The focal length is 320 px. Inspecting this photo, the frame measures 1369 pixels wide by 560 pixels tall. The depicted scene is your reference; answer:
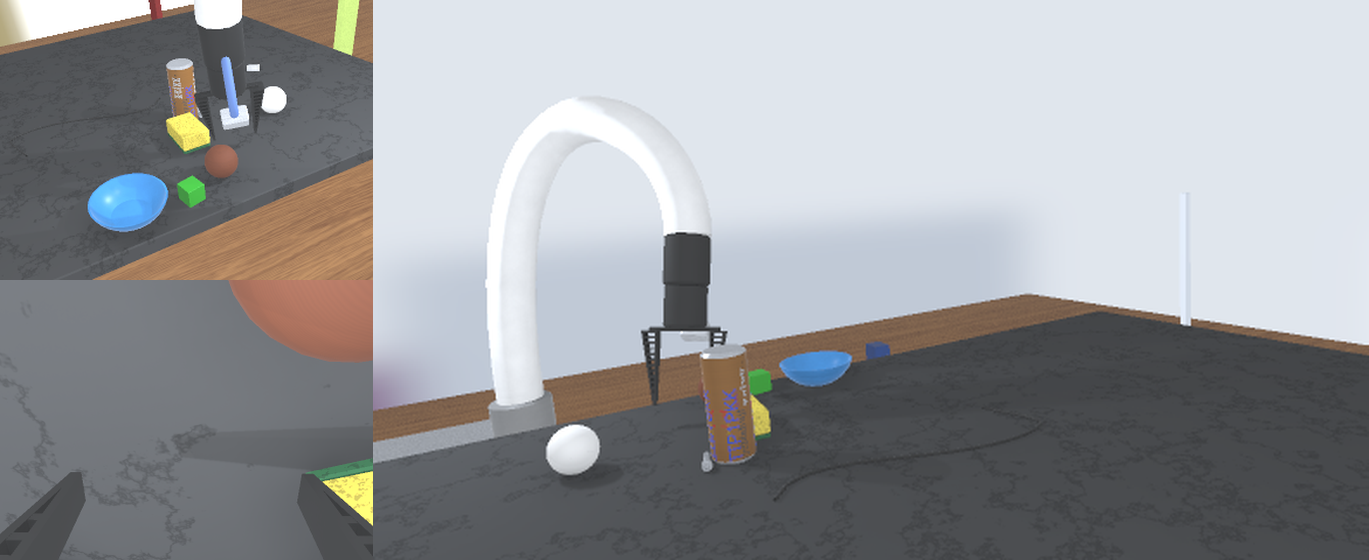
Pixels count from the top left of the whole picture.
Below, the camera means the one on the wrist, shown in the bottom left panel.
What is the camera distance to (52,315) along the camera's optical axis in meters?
0.109

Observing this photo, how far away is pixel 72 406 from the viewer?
129 mm

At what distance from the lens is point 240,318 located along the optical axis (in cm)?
10.3

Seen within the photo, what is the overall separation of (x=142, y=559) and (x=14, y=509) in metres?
0.078

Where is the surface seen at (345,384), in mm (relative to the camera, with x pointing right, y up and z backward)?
(55, 12, -112)

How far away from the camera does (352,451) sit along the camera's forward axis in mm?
127

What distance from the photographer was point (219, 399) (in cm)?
12.0

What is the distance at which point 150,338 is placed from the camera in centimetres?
11.0

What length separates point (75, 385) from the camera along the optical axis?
12.3 cm

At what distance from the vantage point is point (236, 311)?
4.03 inches

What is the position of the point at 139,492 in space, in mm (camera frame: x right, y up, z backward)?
(-23, -36, -153)

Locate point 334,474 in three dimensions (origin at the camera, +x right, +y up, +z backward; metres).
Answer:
(0.060, -0.022, -0.127)

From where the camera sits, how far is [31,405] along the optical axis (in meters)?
0.131

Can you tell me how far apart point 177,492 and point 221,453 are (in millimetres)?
33
